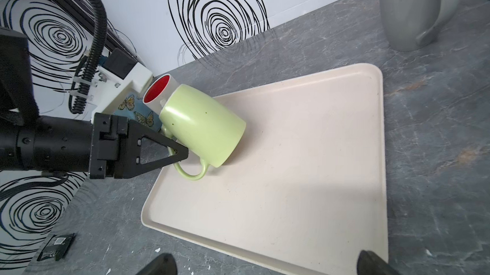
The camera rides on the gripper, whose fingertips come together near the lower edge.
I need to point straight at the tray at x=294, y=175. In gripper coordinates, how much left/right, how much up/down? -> right by 3.5 cm, down by 4.8 cm
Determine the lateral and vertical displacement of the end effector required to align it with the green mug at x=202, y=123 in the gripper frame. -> left by 8.7 cm, up by 0.8 cm
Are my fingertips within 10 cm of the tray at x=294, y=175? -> nope
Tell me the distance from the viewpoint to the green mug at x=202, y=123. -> 25.3 cm
